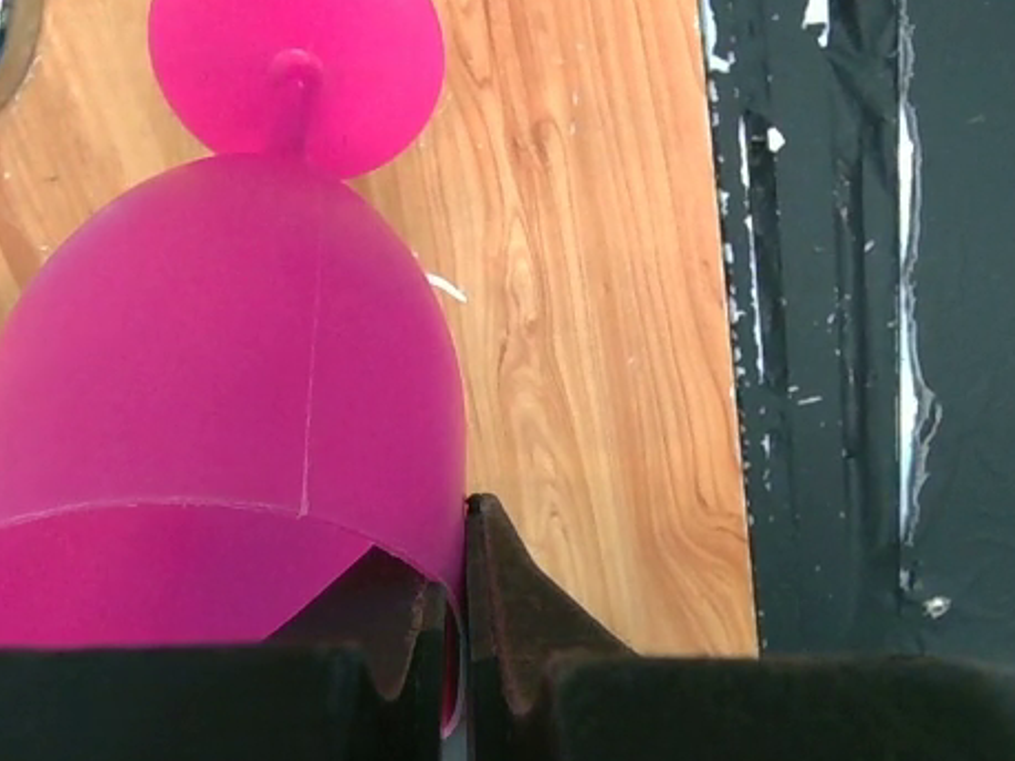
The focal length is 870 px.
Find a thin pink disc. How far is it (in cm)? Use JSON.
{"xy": [293, 27], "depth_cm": 21.0}
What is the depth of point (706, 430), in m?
0.35
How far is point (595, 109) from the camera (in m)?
0.30
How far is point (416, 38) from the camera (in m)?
0.21
